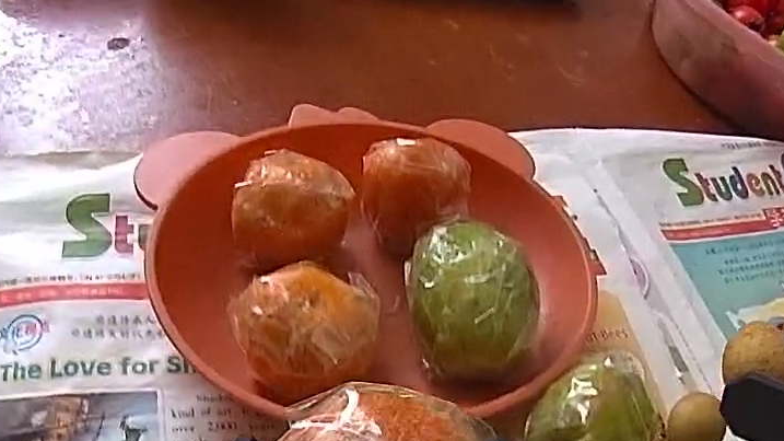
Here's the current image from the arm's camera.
(1) Depth of the green fruit @ (470, 281) from the viewer? In inches, please. Leave out the unit.
Solution: 8.3
(2) Measure how far the green fruit @ (470, 281) and the orange plate @ (197, 271) are from each other. In inches, please. Leave out the unit.
Solution: 3.6
(3) the depth at the orange plate? In inches, please. Leave out the unit.
Solution: 8.8
(4) How much jaw opening does the green fruit @ (470, 281) require? In inches, please. Leave out the unit.
Solution: 1.6
